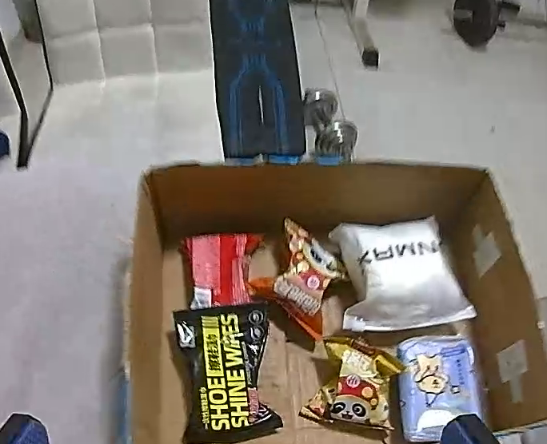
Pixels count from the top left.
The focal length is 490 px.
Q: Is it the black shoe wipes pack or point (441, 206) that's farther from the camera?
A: Point (441, 206)
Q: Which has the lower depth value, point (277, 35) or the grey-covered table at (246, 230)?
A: Grey-covered table not visible
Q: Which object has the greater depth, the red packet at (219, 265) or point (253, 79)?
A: Point (253, 79)
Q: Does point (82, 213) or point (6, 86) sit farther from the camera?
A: Point (6, 86)
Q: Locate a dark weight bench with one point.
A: (259, 77)
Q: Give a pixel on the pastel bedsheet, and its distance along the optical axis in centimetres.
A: Not in this picture
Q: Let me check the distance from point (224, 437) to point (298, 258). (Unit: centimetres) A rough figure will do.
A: 17 centimeters
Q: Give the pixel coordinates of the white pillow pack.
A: (403, 277)
